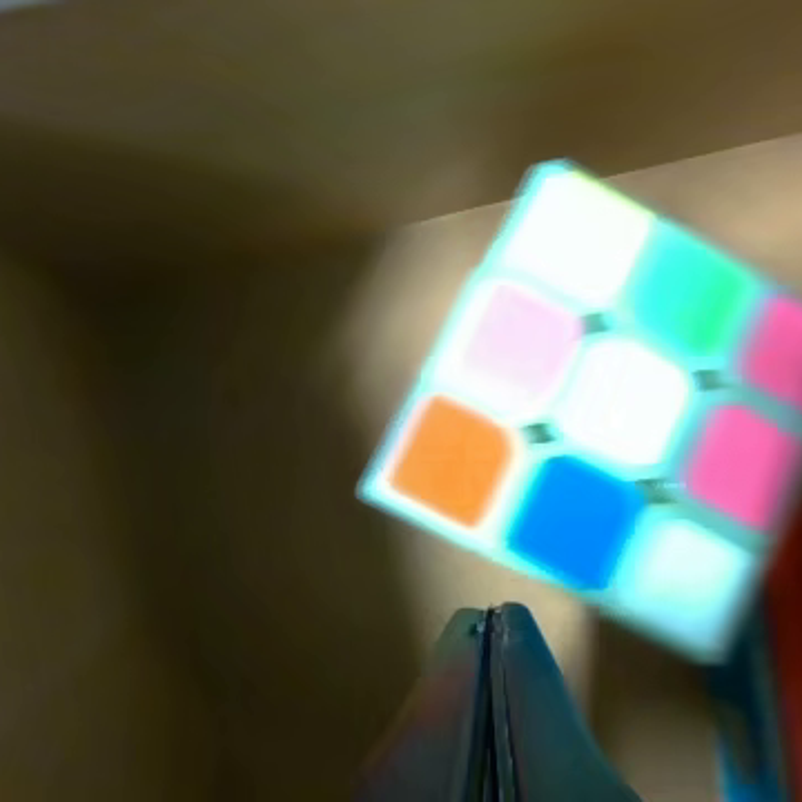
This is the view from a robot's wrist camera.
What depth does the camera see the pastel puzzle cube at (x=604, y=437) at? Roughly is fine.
Around 0.10 metres
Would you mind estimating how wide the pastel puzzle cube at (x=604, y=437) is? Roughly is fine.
Around 0.06 metres
